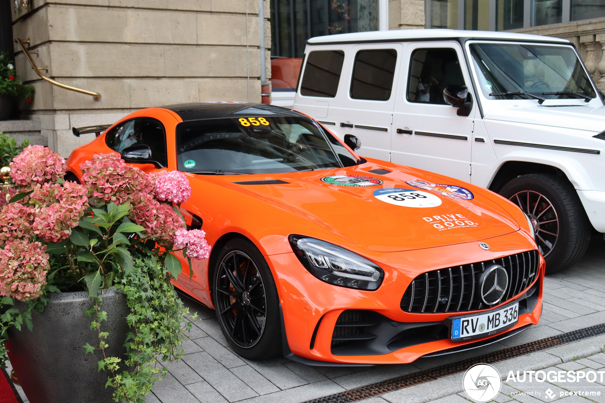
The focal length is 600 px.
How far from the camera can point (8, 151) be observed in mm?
5296

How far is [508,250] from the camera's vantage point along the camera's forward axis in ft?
11.4

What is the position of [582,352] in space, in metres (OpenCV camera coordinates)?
(1.73, 0.93, 3.68)

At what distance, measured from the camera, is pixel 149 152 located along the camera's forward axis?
4470mm

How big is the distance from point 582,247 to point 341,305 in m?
3.08

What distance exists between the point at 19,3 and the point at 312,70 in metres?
4.91

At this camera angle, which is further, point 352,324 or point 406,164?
point 406,164

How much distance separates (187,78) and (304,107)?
9.40 ft

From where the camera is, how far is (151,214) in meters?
2.81

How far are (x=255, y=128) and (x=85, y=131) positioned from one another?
2.69m

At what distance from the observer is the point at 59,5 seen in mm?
8491

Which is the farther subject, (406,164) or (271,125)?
(406,164)

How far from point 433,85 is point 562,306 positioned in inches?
104

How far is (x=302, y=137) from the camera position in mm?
4902

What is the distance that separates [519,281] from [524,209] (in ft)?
6.71

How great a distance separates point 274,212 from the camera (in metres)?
3.49

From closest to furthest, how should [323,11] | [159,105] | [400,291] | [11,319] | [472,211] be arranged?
[11,319]
[400,291]
[472,211]
[159,105]
[323,11]

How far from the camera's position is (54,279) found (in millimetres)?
2684

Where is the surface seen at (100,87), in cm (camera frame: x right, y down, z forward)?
(-303, -171, 894)

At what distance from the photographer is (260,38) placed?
10183 millimetres

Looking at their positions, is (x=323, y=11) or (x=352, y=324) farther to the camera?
(x=323, y=11)

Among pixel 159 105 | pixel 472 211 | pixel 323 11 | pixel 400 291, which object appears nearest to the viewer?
pixel 400 291

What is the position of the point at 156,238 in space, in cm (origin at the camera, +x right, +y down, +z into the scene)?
(-70, 17, 285)
